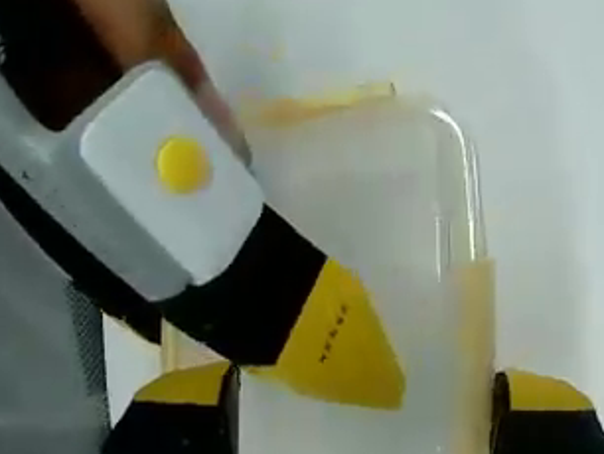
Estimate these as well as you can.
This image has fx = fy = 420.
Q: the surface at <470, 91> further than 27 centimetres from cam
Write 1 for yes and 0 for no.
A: 0
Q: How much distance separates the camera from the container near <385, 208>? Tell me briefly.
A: It's 20.1 centimetres away.
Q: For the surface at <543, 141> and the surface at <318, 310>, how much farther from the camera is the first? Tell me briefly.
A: That's about 9.0 centimetres.
